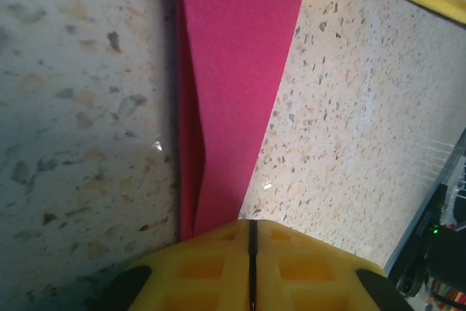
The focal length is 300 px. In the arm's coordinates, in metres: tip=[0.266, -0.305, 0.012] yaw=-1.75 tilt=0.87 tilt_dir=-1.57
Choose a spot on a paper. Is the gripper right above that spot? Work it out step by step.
Paper: at (234, 54)
Going straight down, the gripper lands at: (242, 228)
Gap right in the image ≈ -0.005 m
Gap up in the image ≈ 0.055 m
Image right, in the arm's axes = (cos(yaw), sin(yaw)) = (cos(-1.75), sin(-1.75)) = (-0.178, -0.984)
Image up, in the arm's axes = (-sin(yaw), cos(yaw)) = (0.984, -0.178)
Move = gap right * image right + gap up * image up = -0.005 * (-0.178, -0.984) + 0.055 * (0.984, -0.178) = (0.055, -0.005) m
Target = tip + move = (0.266, -0.305) + (0.055, -0.005) = (0.321, -0.310) m
Distance to move = sqrt(0.055^2 + (-0.005)^2) = 0.055 m
Lined up (within 0.02 m)? 0.055 >= 0.02, so no
